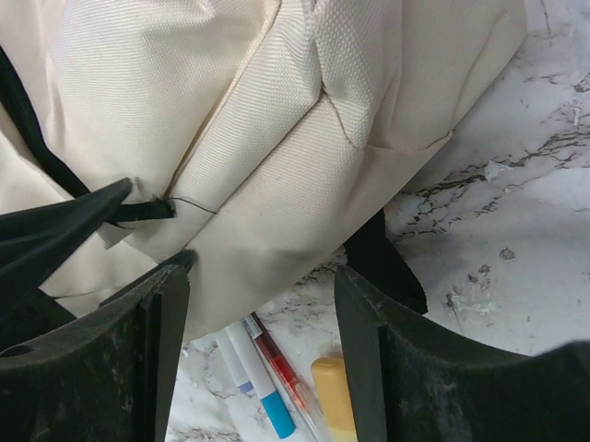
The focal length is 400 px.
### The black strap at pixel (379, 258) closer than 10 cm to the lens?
No

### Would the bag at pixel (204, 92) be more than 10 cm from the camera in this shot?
Yes

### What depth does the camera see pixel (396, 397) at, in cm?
Approximately 7.3 cm

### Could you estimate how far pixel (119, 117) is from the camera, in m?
Approximately 0.167 m

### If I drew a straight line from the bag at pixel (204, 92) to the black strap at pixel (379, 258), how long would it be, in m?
Approximately 0.115 m

